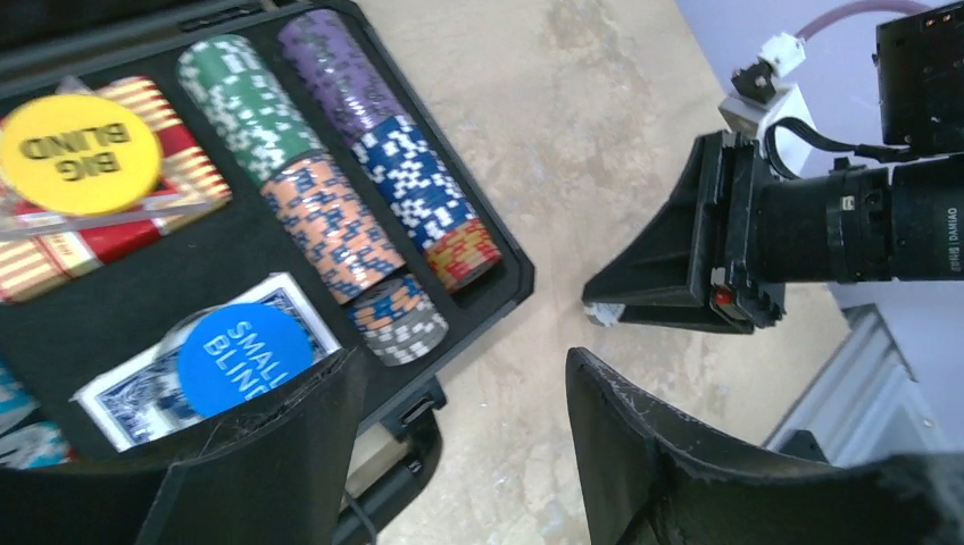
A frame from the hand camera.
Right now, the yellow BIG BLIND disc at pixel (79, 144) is 17.3 centimetres from the gripper tips.
